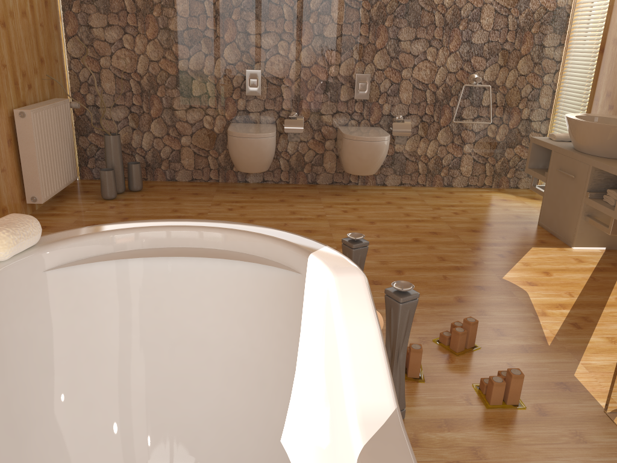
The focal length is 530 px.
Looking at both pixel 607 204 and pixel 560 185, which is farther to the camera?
pixel 560 185

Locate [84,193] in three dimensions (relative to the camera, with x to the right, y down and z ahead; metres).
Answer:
(-1.71, -0.29, 4.08)

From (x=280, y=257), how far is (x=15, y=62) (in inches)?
114

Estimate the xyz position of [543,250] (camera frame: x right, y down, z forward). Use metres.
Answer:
(1.46, 0.12, 3.31)

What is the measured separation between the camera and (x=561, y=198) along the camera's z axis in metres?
3.50

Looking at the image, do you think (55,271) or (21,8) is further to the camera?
(21,8)

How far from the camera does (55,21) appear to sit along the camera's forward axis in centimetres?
395

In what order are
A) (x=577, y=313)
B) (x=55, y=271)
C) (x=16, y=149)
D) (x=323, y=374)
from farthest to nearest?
(x=16, y=149)
(x=577, y=313)
(x=55, y=271)
(x=323, y=374)

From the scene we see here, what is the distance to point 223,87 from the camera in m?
4.28

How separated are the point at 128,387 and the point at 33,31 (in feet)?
10.2

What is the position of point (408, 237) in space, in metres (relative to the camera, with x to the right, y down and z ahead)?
(0.65, 0.04, 3.45)

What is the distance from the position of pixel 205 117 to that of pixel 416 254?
2.17 m

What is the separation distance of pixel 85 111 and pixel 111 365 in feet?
11.2

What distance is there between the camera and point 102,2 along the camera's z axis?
401 cm

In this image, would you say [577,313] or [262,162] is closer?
[577,313]

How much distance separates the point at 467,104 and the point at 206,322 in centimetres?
365

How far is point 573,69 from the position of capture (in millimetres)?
4309

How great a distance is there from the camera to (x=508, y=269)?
9.84 feet

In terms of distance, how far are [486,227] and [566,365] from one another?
1694mm

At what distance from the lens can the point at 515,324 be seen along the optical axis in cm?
240

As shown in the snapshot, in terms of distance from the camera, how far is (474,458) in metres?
1.61

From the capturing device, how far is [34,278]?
3.98ft

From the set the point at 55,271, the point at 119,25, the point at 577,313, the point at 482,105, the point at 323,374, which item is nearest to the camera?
the point at 323,374
